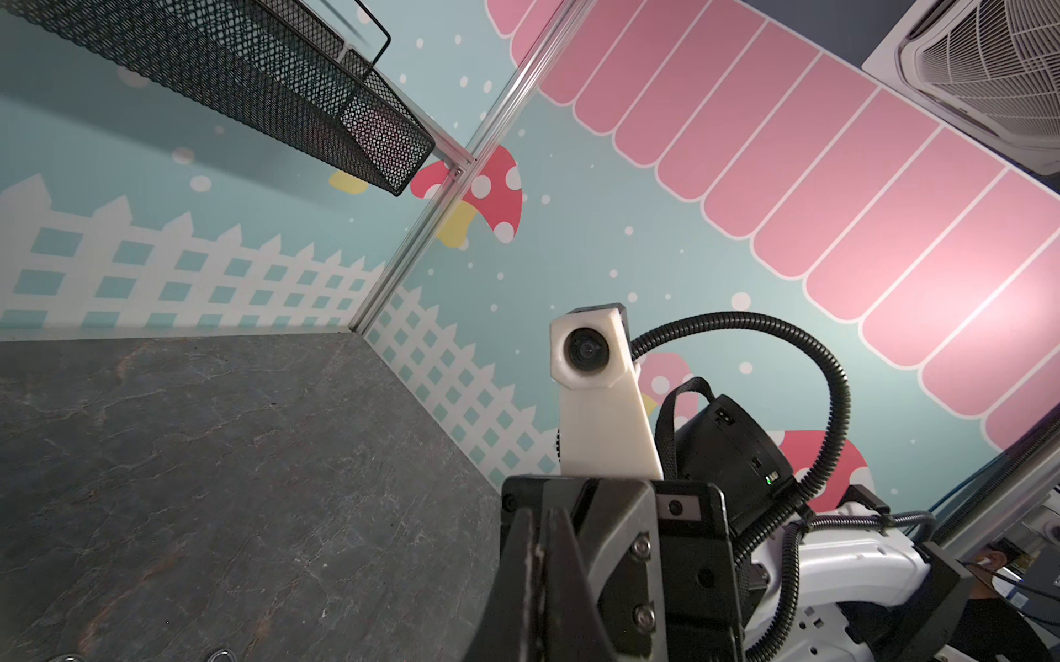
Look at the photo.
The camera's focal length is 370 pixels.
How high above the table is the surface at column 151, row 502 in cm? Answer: 0.0 cm
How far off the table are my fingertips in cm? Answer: 36.2 cm
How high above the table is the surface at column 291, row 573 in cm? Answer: 0.0 cm
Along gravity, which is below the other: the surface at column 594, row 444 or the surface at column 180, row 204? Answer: the surface at column 180, row 204
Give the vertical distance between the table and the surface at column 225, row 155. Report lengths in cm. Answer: 23.7 cm
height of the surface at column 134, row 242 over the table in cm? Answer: 10.2 cm
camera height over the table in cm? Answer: 41.8 cm
